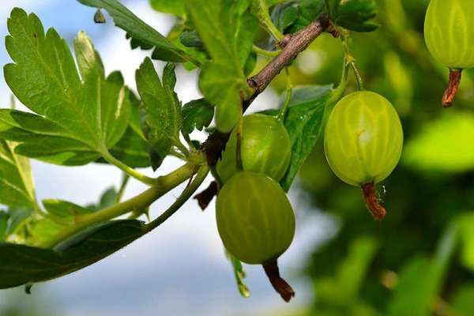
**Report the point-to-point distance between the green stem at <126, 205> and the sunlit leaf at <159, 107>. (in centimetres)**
~3.2 cm.

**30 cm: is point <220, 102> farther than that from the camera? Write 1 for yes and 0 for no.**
0

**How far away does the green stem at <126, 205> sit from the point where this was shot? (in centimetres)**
~23.5 cm.

